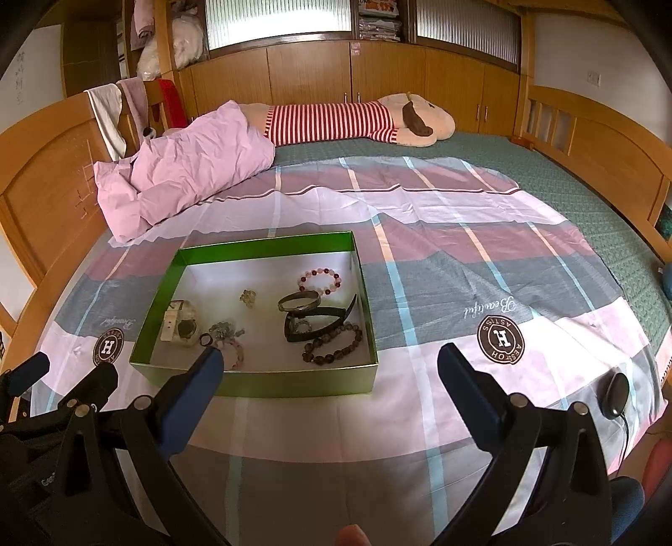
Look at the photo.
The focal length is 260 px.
The range from the camera to the spot at pixel (170, 193) is 53.7 centimeters.
Between the spot at pixel (453, 81) and the spot at pixel (500, 159), the one that lies farther from the camera is the spot at pixel (453, 81).
The image puts the spot at pixel (277, 200) at a depth of 58.3 centimeters.
The distance between the lens and the spot at pixel (501, 144) is 102.8 centimeters.
In this photo, of the spot at pixel (334, 153) and the spot at pixel (430, 209), the one closer to the camera is the spot at pixel (430, 209).
The vector from the spot at pixel (501, 144) to the spot at pixel (170, 193) has a length of 147.6 centimeters.
